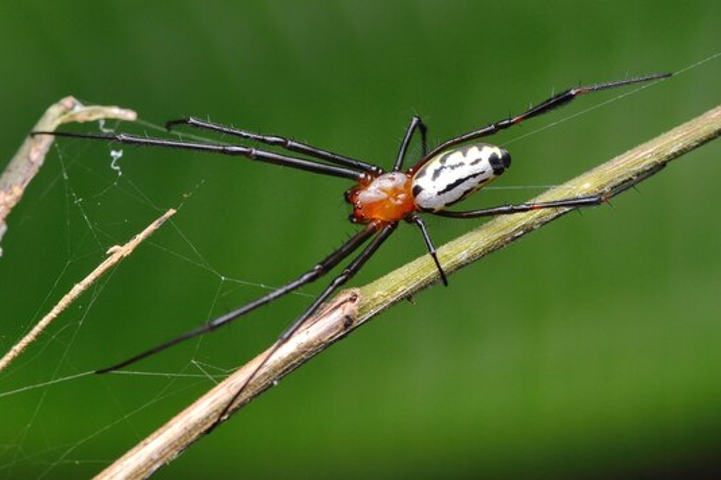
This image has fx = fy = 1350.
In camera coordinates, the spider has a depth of 10 centimeters.
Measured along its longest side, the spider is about 5 centimeters.
